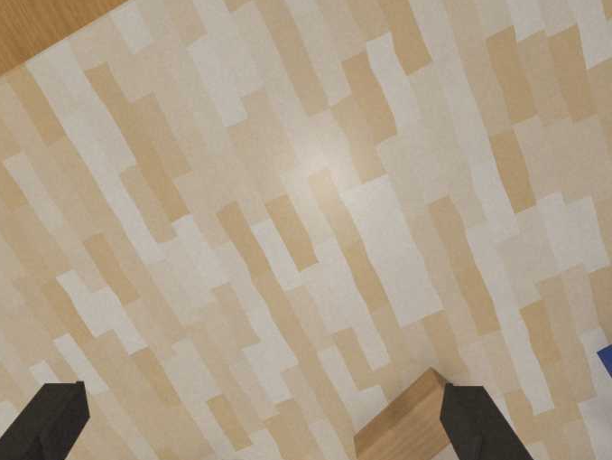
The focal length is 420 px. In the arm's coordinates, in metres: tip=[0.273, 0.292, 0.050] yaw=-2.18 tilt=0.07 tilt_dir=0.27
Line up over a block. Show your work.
Block: pixel (405, 431)
Going straight down, the gripper lands at: (284, 261)
Gap right in the image ~ 0.063 m
Gap up in the image ~ -0.084 m
Image right, in the arm's axes = (cos(yaw), sin(yaw)) = (cos(-2.18), sin(-2.18)) = (-0.572, -0.820)
Image up, in the arm's axes = (-sin(yaw), cos(yaw)) = (0.820, -0.572)
Move = gap right * image right + gap up * image up = 0.063 * (-0.572, -0.820) + (-0.084) * (0.820, -0.572) = (-0.105, -0.004) m
Target = tip + move = (0.273, 0.292) + (-0.105, -0.004) = (0.168, 0.288) m
Distance to move = sqrt((-0.105)**2 + (-0.004)**2) = 0.105 m
Already lined up (within 0.02 m)? 0.105 >= 0.02, so no
